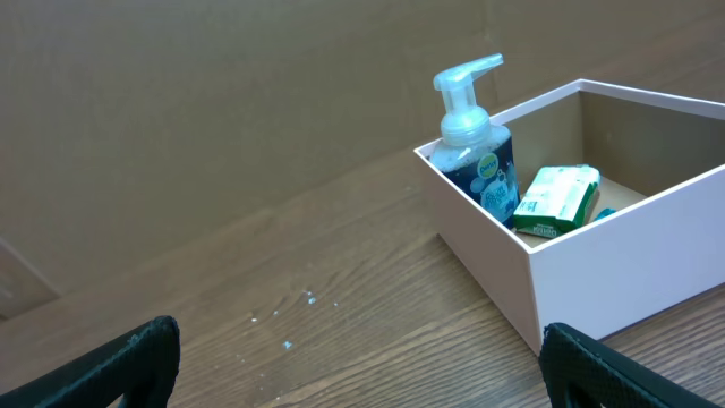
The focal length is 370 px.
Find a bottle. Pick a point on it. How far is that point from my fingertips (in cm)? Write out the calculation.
Where the fingertips would meet: at (361, 335), depth ≈ 9.5 cm
Bottle: at (471, 156), depth ≈ 31.6 cm
Ahead = object depth - fingertip depth = 31.6 - 9.5 = 22.1 cm
Right of the fingertips ≈ 9.3 cm
Down from the fingertips ≈ -7.5 cm
Straight-line distance = sqrt(ahead^2 + right^2 + down^2) = sqrt(22.1^2 + 9.3^2 + (-7.5)^2) = 25.1 cm
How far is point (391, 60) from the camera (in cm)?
56.6
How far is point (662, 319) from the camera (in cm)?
24.5
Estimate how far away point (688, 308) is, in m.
0.244
